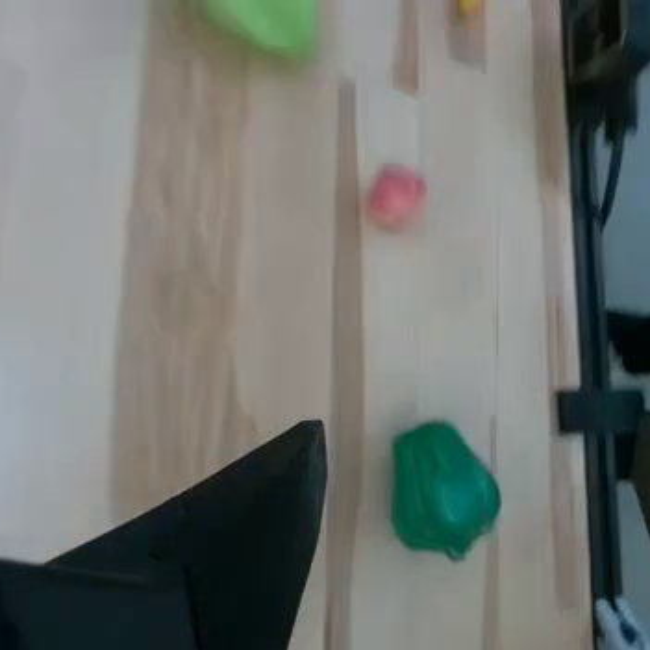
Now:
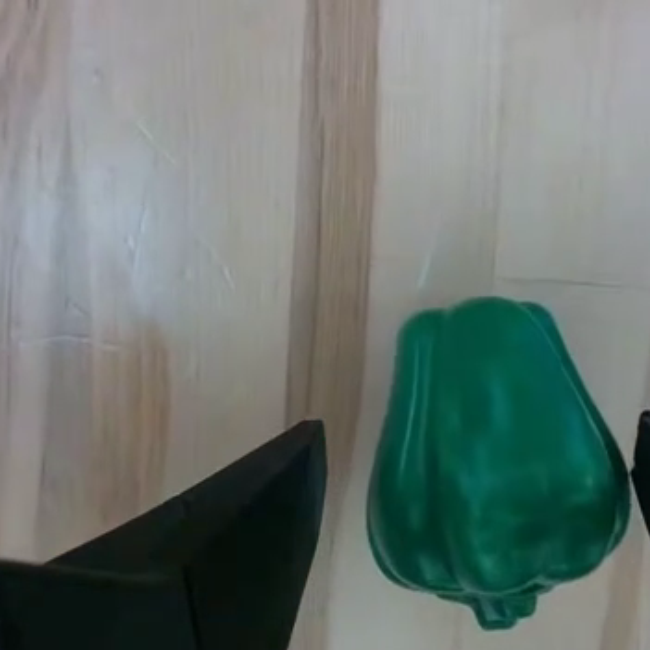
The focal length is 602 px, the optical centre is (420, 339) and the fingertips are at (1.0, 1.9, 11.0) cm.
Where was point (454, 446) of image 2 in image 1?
[430, 481]
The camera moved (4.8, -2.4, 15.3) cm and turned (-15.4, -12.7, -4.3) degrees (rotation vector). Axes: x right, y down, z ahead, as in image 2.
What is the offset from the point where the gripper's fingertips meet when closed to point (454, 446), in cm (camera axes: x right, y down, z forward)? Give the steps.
Match in image 1: (430, 481)
Lens distortion: small
Corrected for the turn = (430, 481) rotated by (15.4, 12.7, 4.3) degrees = (560, 323)
Parallax in y = 323 - 446 = -123 px
Pixels from centre = 323 - 339 = -16 px
Depth = (focal length × move down - pixels from centre × move ahead) / parallax = (602 × (-2.4) - (-16) × 15.3) / (-123) = (-1444.8 - (-244.8)) / (-123) = -1200 / (-123) = 9.8 cm
Right of the camera = (x - centre x) × depth / focal length = (454 - 420) × 9.8 / 602 = 0.6 cm
Down from the camera = (y - centre y) × depth / focal length = (446 - 339) × 9.8 / 602 = 1.7 cm
From the fingertips = (right, down, depth) - fingertips = (0.6, 1.7, 9.8) - (1.0, 1.9, 11.0) = (-0.4, -0.2, -1.2) cm
Between the fingers? yes
